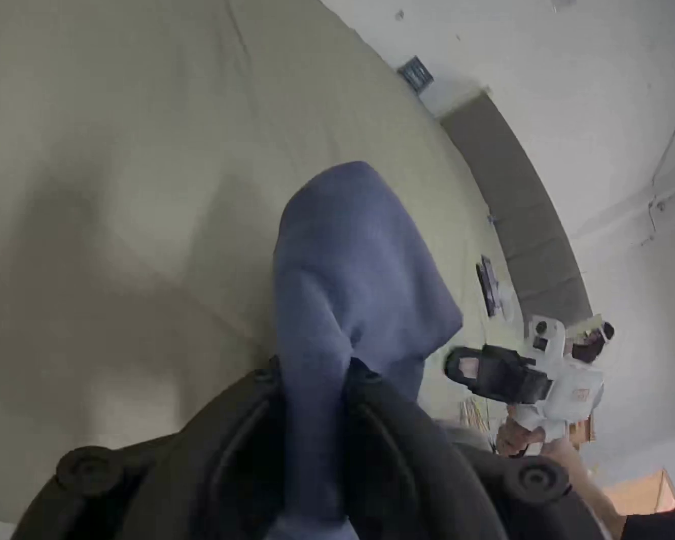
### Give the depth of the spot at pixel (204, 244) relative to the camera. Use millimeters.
163 mm

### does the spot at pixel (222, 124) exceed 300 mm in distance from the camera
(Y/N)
N

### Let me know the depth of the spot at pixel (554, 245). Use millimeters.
908 mm

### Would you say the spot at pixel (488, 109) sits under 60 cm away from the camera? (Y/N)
N

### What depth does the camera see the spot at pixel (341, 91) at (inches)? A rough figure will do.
16 in

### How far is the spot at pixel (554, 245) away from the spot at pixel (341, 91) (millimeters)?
986 mm

